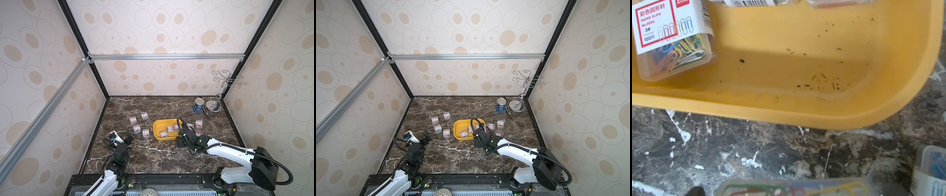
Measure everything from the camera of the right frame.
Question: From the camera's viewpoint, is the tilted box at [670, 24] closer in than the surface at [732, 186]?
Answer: No

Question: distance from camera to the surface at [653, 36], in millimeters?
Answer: The range from the camera to the surface at [653, 36] is 168 millimeters.

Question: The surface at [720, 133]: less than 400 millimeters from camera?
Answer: Yes

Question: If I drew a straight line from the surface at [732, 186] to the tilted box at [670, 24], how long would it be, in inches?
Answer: The straight-line distance between the surface at [732, 186] and the tilted box at [670, 24] is 5.1 inches.

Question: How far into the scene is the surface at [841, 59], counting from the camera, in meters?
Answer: The surface at [841, 59] appears at a camera distance of 0.174 meters.

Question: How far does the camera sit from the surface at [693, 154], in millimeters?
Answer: Seen from the camera, the surface at [693, 154] lies at a depth of 192 millimeters.

